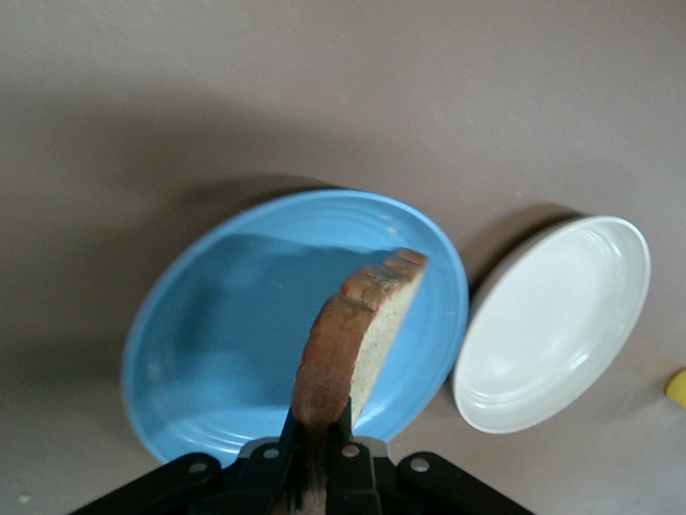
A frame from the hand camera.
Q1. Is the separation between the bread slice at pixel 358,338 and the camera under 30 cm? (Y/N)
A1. Y.

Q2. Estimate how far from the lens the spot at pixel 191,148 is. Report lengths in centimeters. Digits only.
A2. 18.9

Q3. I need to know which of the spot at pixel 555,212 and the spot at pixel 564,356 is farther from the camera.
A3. spot at pixel 564,356

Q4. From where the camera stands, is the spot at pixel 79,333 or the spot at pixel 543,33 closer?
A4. spot at pixel 79,333

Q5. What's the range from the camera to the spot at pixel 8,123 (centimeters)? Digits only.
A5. 15.9

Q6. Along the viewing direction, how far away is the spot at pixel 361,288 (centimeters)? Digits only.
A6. 15.4

